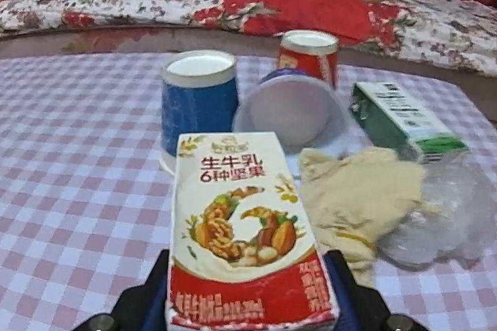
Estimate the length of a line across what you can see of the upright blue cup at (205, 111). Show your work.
Real span: about 5.4 cm
Edges: (161, 111), (236, 111)
Span in the image = 236 - 161 = 75 px
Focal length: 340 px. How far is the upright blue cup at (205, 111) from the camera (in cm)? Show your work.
Distance from the camera = focal length * real span / span in the image = 340 * 5.4 / 75 = 24.5 cm
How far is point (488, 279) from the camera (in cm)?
18.3
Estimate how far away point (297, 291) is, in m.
0.10
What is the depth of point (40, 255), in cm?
19.3
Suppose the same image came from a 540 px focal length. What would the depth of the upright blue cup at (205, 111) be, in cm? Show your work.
Distance from the camera = focal length * real span / span in the image = 540 * 5.4 / 75 = 38.9 cm
